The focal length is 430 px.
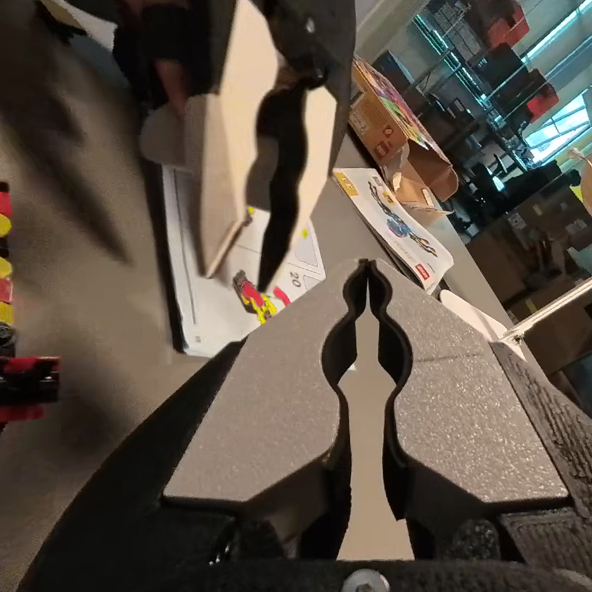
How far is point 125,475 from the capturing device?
0.07m

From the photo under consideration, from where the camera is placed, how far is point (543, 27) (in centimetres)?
440.8

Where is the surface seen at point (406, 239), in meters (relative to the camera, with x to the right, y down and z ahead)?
(0.107, -0.053, 0.387)

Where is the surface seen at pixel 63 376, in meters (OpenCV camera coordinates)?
(-0.067, 0.024, 0.143)

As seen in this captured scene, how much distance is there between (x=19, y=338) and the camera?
14.2 centimetres

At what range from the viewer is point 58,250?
0.17 meters

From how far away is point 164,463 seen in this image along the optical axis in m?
0.07

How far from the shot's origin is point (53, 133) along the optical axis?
198 millimetres

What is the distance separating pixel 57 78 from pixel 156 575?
0.742 feet

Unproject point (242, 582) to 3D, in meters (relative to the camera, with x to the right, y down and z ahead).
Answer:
(-0.006, 0.035, 0.053)

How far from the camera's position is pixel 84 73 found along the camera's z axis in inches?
9.16

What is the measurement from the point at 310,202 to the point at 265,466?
15.0 centimetres

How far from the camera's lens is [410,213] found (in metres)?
0.47

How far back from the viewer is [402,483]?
7.0 cm
